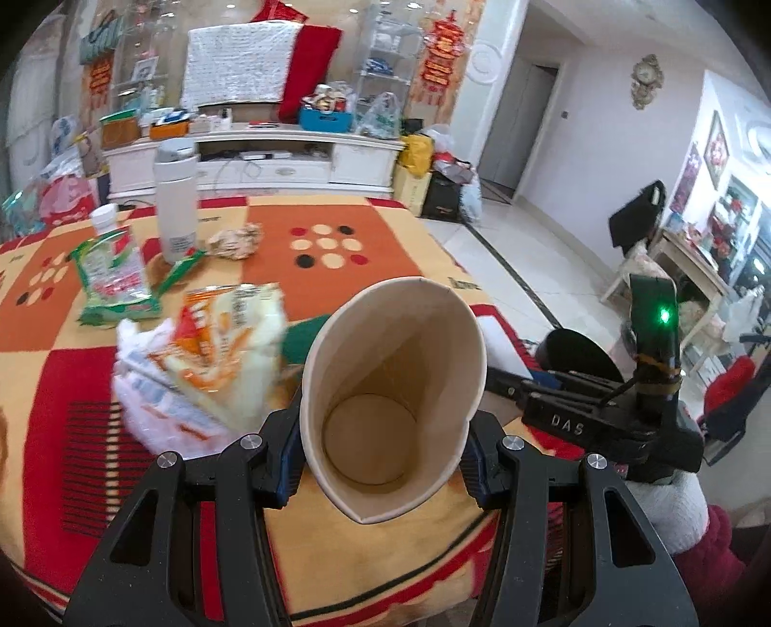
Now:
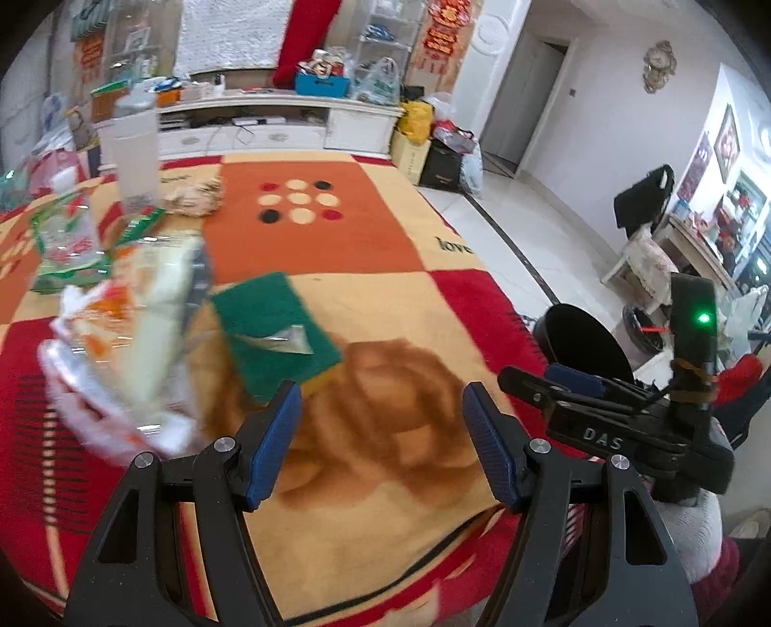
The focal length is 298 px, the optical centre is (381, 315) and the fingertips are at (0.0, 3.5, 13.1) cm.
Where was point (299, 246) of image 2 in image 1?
[336, 290]
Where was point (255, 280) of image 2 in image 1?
[309, 322]
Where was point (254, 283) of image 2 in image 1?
[308, 325]
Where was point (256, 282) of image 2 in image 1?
[310, 324]
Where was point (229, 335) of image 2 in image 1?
[287, 370]
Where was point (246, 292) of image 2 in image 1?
[298, 333]
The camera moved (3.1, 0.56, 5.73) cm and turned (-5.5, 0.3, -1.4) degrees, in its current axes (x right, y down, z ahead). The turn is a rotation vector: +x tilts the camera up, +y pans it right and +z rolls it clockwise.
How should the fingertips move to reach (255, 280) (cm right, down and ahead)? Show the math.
Same point in image 1: (309, 322)
Lens distortion: too large to triangulate
Depth ≈ 21.9 cm
Right of the camera ≈ -10.0 cm
Down from the camera ≈ -2.8 cm
From the fingertips = (right, down, depth) - fingertips = (-10.0, -2.8, 21.9) - (0.0, 3.5, 13.1) = (-10.0, -6.3, 8.8) cm
Between the fingers? no
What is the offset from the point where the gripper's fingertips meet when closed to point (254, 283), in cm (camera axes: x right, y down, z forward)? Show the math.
Same point in image 1: (308, 325)
Lens distortion: too large to triangulate
Depth ≈ 21.8 cm
Right of the camera ≈ -10.0 cm
Down from the camera ≈ -2.5 cm
From the fingertips = (right, down, depth) - fingertips = (-10.0, -2.5, 21.8) - (0.0, 3.5, 13.1) = (-10.0, -6.0, 8.7) cm
Between the fingers? no
